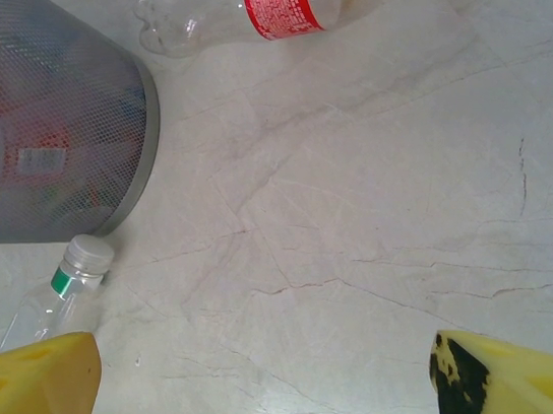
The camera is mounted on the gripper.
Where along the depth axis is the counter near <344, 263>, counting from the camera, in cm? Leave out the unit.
26.9
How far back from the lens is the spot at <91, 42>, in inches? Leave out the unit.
12.7
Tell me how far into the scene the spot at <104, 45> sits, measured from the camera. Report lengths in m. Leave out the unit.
0.339
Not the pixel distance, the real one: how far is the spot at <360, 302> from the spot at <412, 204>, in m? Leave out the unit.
0.071
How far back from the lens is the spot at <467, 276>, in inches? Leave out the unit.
9.2
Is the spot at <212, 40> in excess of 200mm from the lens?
yes
